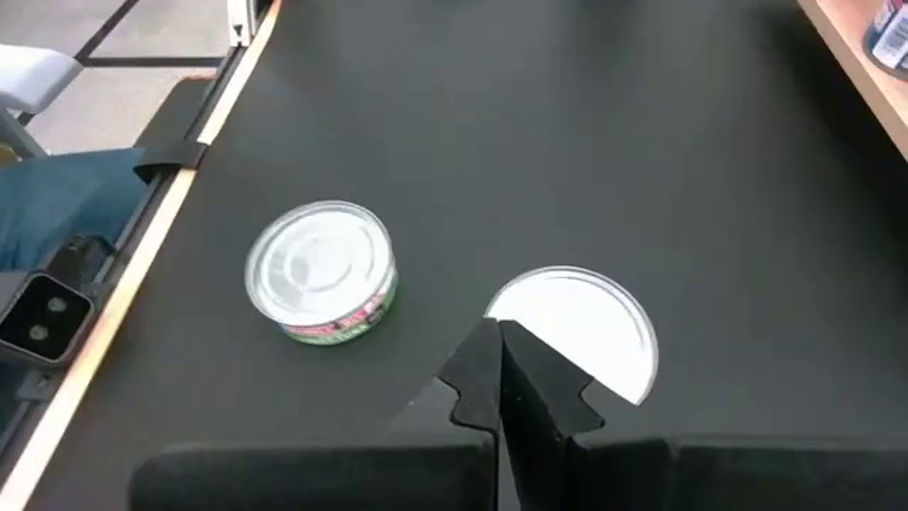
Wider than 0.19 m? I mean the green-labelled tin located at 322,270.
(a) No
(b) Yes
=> (a)
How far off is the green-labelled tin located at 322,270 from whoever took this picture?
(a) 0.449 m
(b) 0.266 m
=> (b)
